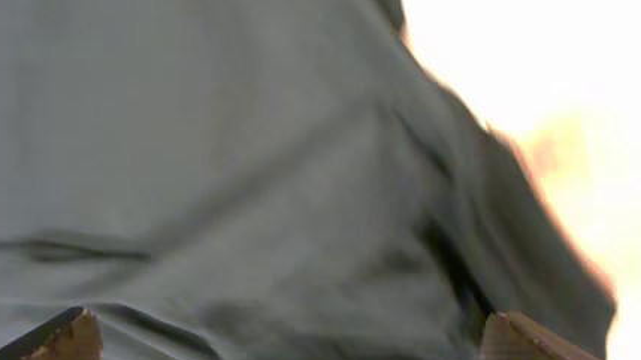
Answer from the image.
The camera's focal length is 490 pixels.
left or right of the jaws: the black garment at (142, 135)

left

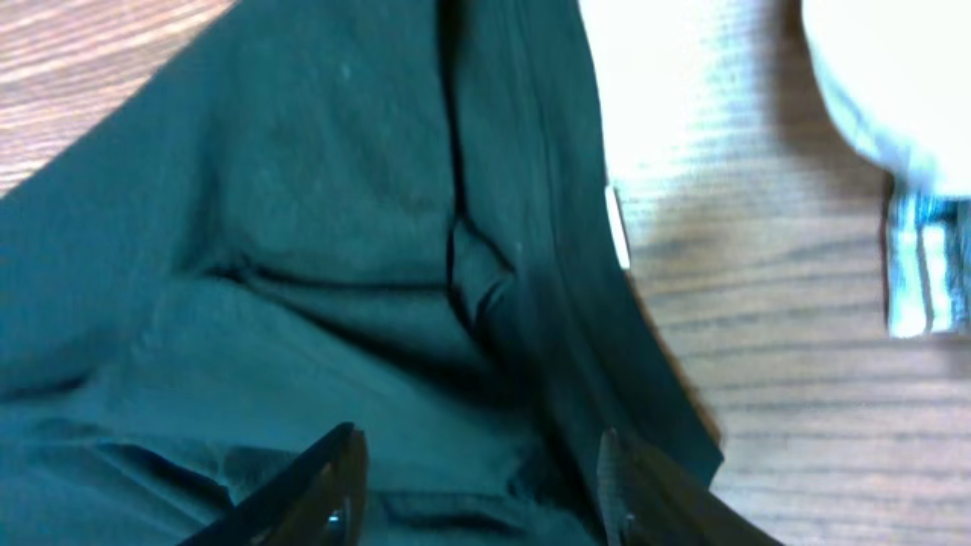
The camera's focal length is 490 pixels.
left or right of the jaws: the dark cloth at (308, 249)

left

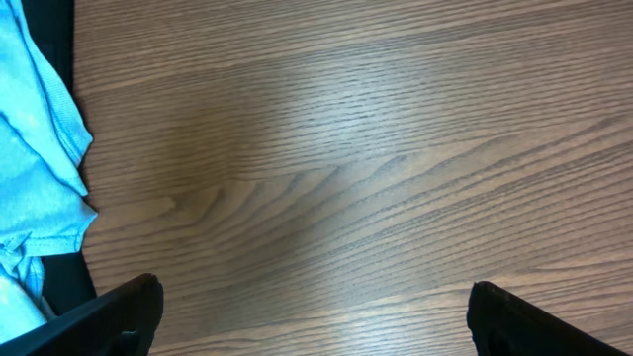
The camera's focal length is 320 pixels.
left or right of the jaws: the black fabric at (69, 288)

left

